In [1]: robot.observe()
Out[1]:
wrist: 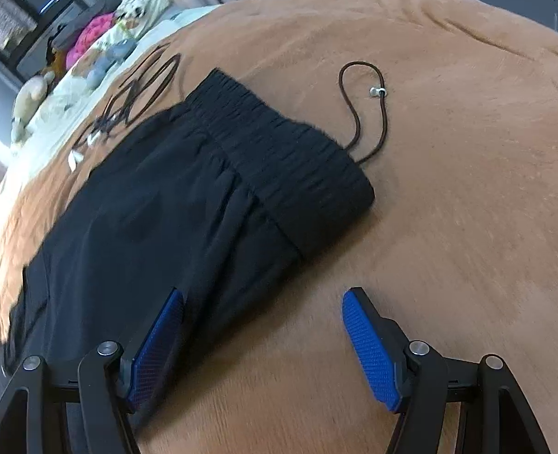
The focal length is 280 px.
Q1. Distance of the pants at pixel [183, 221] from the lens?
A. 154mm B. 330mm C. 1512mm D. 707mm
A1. A

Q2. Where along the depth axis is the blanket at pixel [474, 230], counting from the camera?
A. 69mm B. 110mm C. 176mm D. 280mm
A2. B

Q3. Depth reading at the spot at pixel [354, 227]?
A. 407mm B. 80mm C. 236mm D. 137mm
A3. D

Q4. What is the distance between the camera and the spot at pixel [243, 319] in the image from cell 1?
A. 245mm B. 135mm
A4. B

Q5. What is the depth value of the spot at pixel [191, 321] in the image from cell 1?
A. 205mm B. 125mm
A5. B

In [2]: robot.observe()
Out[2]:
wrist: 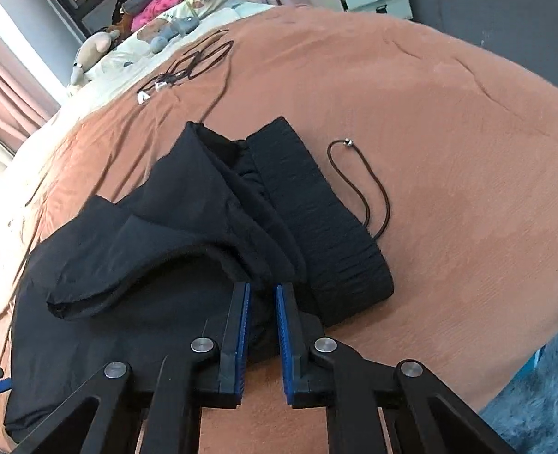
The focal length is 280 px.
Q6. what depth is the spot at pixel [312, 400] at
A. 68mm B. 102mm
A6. A

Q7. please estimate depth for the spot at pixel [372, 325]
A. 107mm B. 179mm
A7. B

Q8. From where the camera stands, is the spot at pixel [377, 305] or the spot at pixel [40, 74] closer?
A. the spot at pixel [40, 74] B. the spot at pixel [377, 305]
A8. B

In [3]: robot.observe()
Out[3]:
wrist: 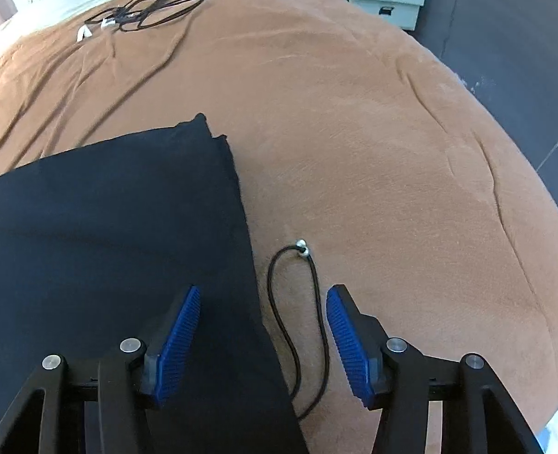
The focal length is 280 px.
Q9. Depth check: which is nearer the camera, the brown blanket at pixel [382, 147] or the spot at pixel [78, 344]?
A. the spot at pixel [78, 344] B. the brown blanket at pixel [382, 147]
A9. A

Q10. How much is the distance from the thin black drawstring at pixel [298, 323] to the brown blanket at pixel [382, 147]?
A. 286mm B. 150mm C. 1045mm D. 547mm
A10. B

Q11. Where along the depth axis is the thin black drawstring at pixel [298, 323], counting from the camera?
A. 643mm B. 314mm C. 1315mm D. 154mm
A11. D

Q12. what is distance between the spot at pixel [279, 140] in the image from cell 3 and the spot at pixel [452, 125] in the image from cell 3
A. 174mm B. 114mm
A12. A

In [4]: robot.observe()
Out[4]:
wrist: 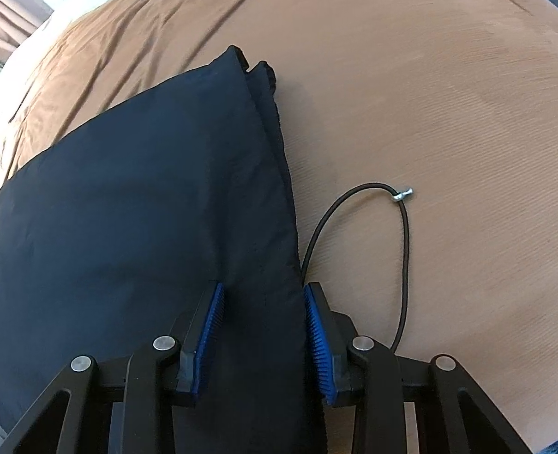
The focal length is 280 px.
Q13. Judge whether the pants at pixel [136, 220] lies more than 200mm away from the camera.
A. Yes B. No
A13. B

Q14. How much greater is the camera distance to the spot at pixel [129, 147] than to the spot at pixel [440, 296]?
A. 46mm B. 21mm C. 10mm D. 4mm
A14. A

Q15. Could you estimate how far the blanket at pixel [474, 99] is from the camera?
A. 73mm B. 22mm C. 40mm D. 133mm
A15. D

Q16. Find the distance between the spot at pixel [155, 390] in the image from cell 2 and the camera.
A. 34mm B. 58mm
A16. B

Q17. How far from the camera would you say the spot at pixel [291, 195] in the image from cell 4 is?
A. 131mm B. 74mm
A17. A

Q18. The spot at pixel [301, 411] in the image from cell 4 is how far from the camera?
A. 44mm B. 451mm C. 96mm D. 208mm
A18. C

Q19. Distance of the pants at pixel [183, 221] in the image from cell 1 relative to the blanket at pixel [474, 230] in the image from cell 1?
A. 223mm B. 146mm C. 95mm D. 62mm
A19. B

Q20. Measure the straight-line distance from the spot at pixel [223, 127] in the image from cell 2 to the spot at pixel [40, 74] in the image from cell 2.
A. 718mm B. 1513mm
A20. B

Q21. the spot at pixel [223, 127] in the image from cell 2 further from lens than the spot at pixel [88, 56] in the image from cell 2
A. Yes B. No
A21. B

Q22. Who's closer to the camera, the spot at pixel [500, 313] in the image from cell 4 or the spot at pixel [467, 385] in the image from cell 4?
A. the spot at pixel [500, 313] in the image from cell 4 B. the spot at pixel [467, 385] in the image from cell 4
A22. B

